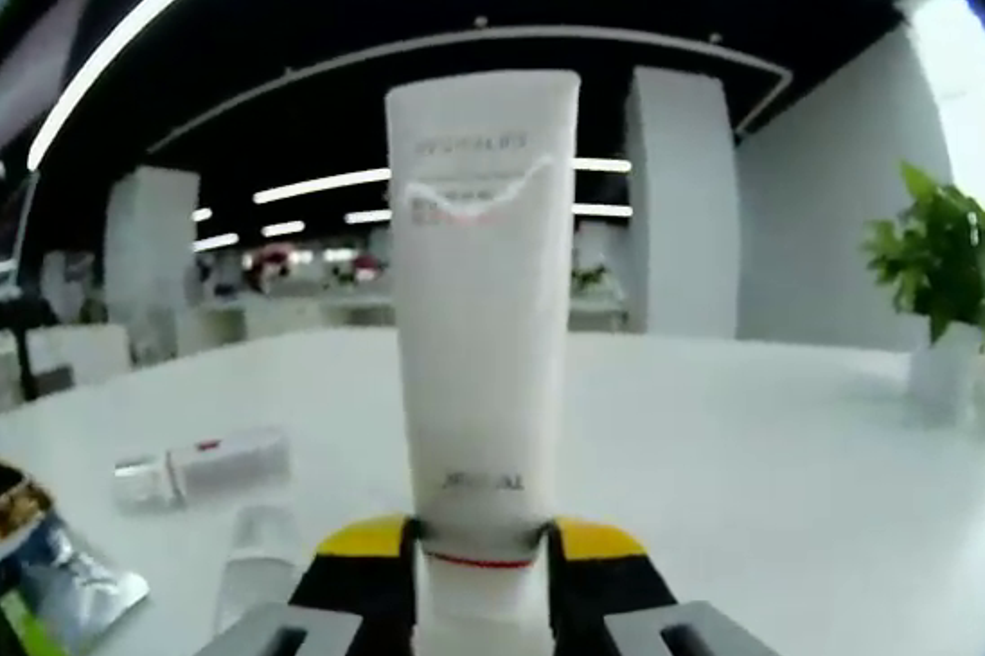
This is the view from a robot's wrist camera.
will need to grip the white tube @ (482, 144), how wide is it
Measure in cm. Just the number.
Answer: 4.6
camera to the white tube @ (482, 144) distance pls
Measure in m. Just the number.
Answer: 0.090
